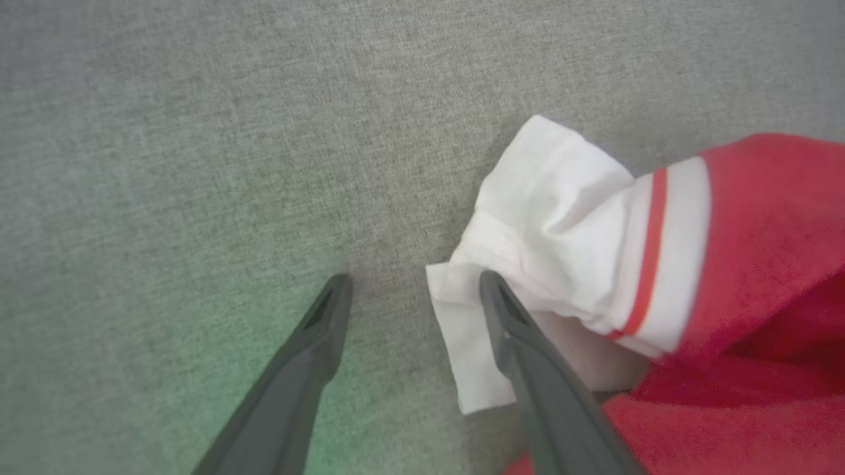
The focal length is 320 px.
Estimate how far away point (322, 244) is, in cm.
10.1
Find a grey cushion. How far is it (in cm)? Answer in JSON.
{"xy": [253, 142], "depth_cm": 9.9}
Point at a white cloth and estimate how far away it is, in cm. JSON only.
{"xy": [544, 235], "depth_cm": 9.6}
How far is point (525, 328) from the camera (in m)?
0.077
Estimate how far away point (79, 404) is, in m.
0.090
